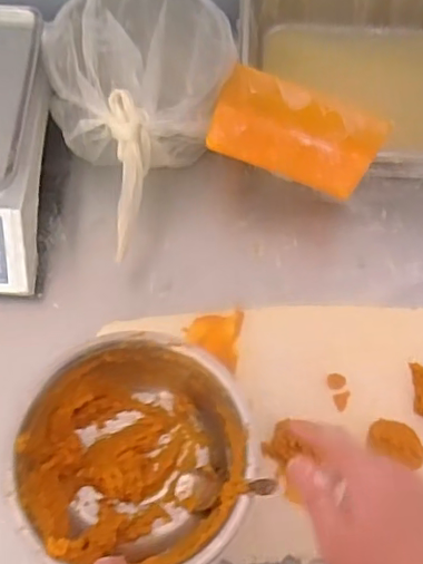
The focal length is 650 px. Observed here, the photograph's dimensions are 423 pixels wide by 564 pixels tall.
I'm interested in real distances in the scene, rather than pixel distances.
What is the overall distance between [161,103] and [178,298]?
0.224m

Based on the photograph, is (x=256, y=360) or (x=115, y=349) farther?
(x=256, y=360)

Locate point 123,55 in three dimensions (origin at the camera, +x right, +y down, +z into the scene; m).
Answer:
(-0.095, -0.246, 0.716)

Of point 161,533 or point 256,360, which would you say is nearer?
point 161,533

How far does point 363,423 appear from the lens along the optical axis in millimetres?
695

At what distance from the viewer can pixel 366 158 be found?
0.692 metres

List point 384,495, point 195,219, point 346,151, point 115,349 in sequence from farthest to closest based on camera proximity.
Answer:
point 195,219, point 346,151, point 115,349, point 384,495

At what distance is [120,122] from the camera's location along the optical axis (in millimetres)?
683

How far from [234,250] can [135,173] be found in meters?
0.152

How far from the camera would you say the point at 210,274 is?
775 millimetres

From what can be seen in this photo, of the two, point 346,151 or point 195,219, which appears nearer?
point 346,151

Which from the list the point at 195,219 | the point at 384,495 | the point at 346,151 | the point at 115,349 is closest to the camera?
the point at 384,495

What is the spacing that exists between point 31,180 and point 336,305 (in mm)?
370

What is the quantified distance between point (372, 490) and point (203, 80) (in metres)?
0.478

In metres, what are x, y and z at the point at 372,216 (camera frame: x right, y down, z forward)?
(0.198, -0.080, 0.782)

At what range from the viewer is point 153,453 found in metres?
0.626

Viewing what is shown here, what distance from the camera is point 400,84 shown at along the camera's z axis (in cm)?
86.3

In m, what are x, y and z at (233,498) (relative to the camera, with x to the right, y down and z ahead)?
(0.019, 0.183, 0.543)

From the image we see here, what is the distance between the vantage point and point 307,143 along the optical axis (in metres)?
0.702

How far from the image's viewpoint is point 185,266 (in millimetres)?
783

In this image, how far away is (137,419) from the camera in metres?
0.635

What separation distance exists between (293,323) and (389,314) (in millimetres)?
111

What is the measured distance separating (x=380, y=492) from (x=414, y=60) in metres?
0.627
